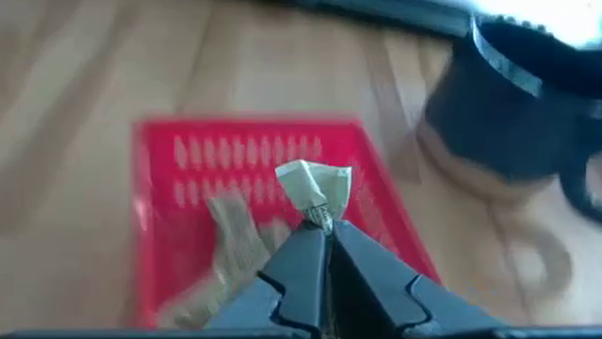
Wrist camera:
[request] From the camera's viewpoint, is the red basket @ 169,150 closer in than point 354,56?
[reply] Yes
[request] distance from camera to point 36,219 in centimetres?
[reply] 20.9 cm
[request] Is point 319,0 nearer than 30 cm to the camera or not?
[reply] No
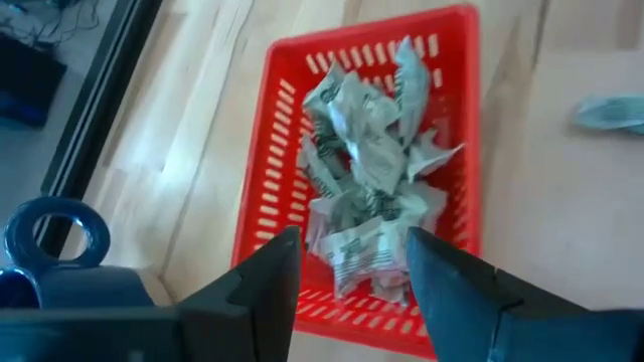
[request] From the camera's viewpoint, is point 200,265 closer in than point 495,178?
[reply] No
[request] distance from camera to point 26,52 in centimetres?
[reply] 195.8 cm
[request] Is the red basket @ 264,196 nearer than 10 cm to the camera or not?
[reply] No
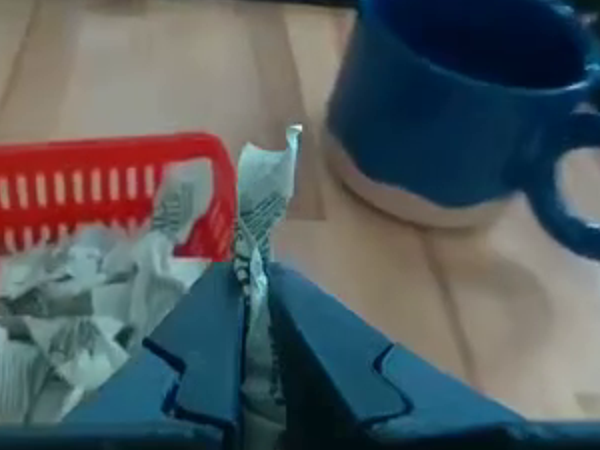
[request] From the camera's viewpoint, is the dark blue mug @ 469,91 closer in than point 311,59?
[reply] Yes
[request] distance from camera to point 415,31 in centimetres?
[reply] 33.4 cm
[request] Is point 467,89 nearer than 50 cm to the camera or not?
[reply] Yes
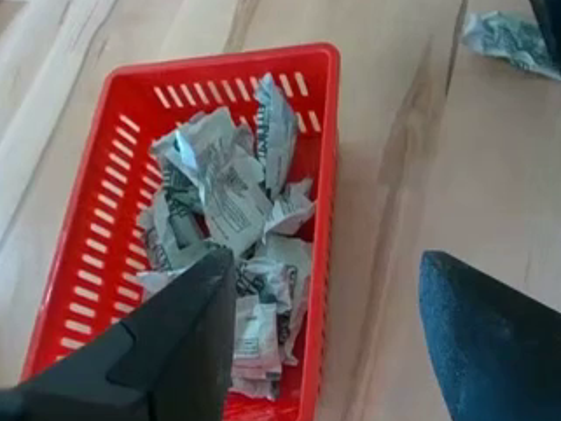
[request] From the camera's viewpoint, is the red latticed basket @ 119,207 closer in than point 271,372?
[reply] No
[request] distance from camera to point 13,198 in centimetres?
[reply] 32.9 cm
[request] Is point 364,215 nearer than 60 cm to the camera or not?
[reply] Yes
